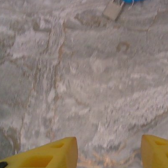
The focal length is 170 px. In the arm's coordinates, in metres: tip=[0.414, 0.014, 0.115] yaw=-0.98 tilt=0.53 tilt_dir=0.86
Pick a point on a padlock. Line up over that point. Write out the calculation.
Padlock: at (112, 9)
Going straight down, the gripper lands at: (122, 118)
Offset right in the picture ≈ -0.007 m
Offset up in the picture ≈ 0.125 m
Picture right, in the arm's axes = (cos(yaw), sin(yaw)) = (cos(-0.98), sin(-0.98)) = (0.557, -0.830)
Picture up, in the arm's axes = (-sin(yaw), cos(yaw)) = (0.830, 0.557)
Move = offset right × picture right + offset up × picture up = -0.007 × (0.557, -0.830) + 0.125 × (0.830, 0.557) = (0.100, 0.075) m
New position = tip + move = (0.414, 0.014) + (0.100, 0.075) = (0.514, 0.089) m
Distance to move = √(0.100² + 0.075²) = 0.125 m
Lined up before moving (within 0.02 m)? 0.125 ≥ 0.02, so no
